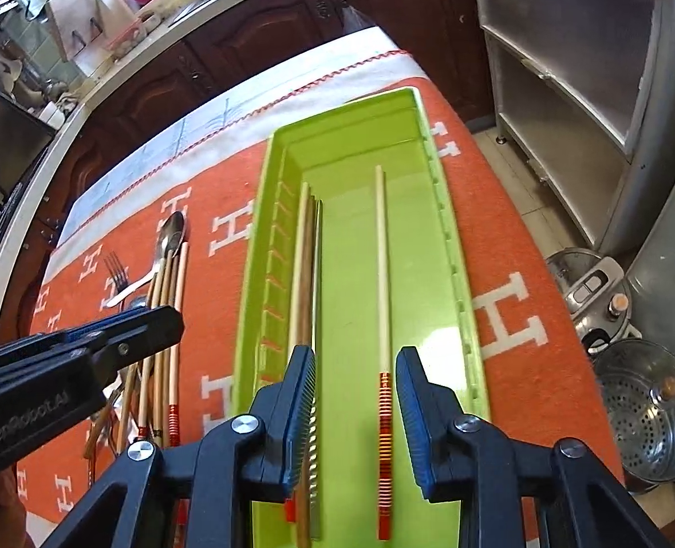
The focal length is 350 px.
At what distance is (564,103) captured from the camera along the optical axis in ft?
1.844

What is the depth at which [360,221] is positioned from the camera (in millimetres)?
242

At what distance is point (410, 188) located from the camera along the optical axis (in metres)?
0.239

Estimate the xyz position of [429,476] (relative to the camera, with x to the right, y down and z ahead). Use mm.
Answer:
(20, 45, 67)

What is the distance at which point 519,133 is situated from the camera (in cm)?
86.5

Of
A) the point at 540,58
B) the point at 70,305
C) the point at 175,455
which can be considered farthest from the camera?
the point at 540,58

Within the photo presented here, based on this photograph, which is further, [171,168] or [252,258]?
[171,168]

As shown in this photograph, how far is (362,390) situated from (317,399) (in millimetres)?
27

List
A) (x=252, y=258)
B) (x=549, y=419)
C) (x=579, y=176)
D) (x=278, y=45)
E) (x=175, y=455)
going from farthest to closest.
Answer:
(x=278, y=45) > (x=579, y=176) > (x=252, y=258) > (x=549, y=419) > (x=175, y=455)

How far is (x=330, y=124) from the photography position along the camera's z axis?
25.6 centimetres

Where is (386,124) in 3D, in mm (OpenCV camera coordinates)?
(37, -116, 253)

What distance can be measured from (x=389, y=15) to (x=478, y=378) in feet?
3.040

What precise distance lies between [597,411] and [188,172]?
1.439 feet

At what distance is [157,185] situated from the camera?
1.319 feet

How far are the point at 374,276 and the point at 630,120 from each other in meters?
0.522

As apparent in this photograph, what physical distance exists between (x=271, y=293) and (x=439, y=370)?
0.106 m

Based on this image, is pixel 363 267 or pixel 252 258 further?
pixel 363 267

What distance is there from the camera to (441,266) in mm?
201

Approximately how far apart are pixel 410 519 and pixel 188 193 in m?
0.362

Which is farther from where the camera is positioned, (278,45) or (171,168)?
(278,45)

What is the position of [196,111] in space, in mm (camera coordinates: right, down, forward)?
(-230, -261, 490)

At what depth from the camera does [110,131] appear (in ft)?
2.676

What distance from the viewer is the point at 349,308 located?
213 mm
